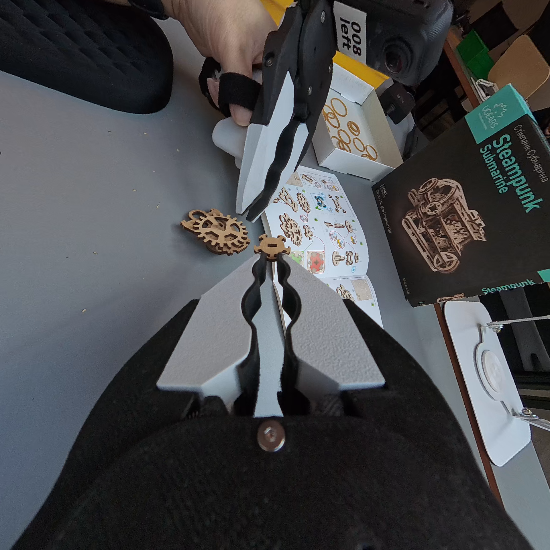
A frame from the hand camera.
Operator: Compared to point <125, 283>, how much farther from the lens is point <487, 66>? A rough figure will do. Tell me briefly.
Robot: Approximately 54 inches.
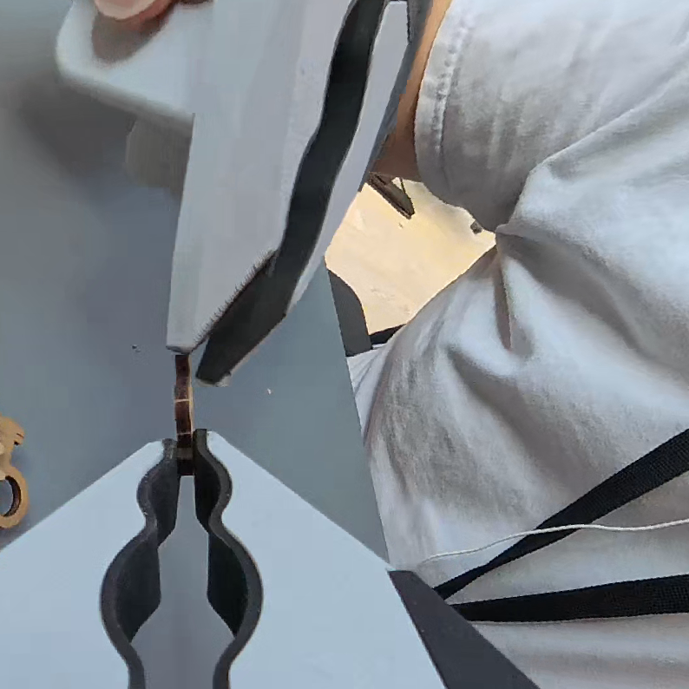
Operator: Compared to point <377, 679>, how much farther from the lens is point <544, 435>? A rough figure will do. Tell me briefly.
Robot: Approximately 11 inches.
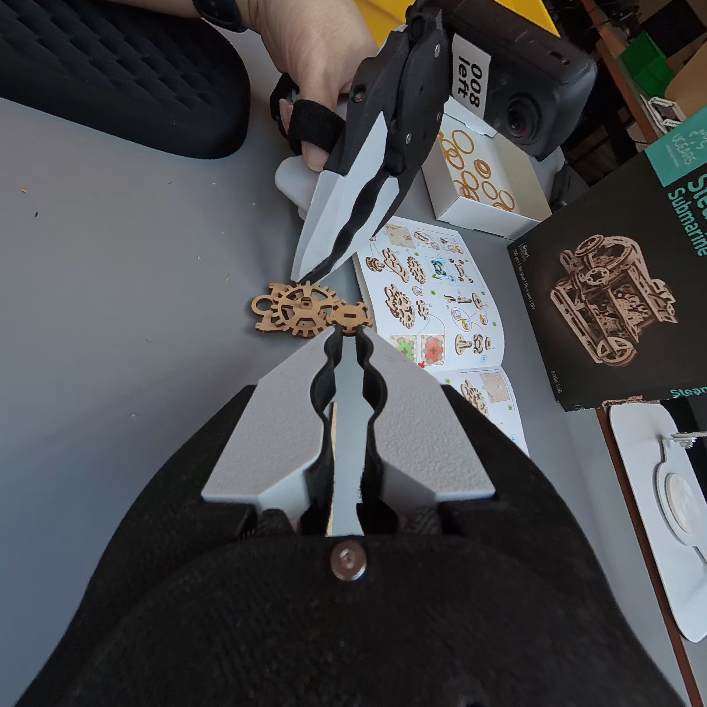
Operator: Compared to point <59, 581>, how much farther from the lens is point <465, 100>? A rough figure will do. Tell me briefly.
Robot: Approximately 3 inches.
